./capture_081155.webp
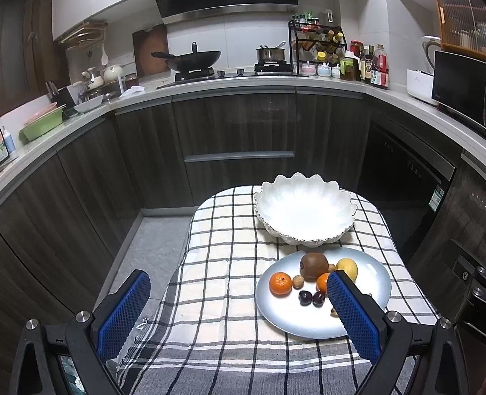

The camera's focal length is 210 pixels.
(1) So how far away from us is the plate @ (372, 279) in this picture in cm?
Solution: 40.6 centimeters
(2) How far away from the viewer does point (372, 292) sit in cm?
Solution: 38.1 centimeters
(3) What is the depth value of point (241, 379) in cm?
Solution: 27.0 centimeters
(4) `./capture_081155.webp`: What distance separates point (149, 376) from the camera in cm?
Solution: 25.8 centimeters
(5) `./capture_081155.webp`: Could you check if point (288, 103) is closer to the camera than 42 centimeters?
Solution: Nope
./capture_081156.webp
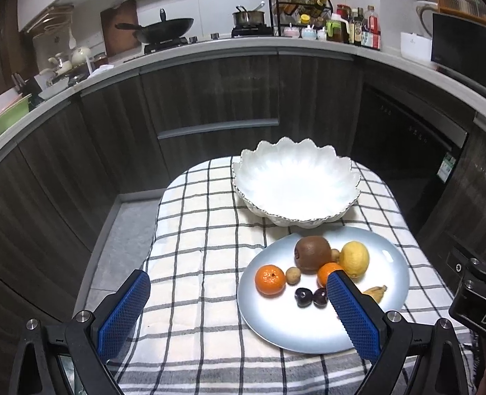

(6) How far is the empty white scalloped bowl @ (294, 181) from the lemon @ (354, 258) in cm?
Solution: 26.3 centimeters
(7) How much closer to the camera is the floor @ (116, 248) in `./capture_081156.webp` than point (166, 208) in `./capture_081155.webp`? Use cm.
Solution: 35.4 centimeters
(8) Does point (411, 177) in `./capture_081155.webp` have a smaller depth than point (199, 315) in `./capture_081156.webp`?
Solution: Nope
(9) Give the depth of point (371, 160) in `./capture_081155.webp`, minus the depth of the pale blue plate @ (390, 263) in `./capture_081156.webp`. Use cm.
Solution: 63.9 centimeters
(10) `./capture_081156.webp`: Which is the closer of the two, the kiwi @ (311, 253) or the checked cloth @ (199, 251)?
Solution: The kiwi
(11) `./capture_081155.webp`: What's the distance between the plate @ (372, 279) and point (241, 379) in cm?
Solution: 35.8 centimeters
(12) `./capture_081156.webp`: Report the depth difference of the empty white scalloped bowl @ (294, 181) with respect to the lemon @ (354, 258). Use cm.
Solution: 22.2 centimeters
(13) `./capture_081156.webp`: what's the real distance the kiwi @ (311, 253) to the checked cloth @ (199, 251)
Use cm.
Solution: 20.7 centimeters
